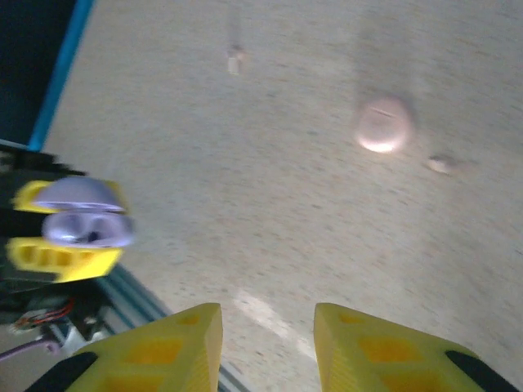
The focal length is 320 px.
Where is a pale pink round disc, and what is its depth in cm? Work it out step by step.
Position in the image: (386, 126)
Opposite edges: (358, 125), (413, 125)
Span in the image = 413 - 358 = 55 px
Real span ≈ 4.4 cm
Depth = focal length * real span / span in the image = 320 * 4.4 / 55 = 25.6 cm
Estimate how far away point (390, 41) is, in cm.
29.4
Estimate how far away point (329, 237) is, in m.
0.30
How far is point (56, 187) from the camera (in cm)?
17.2
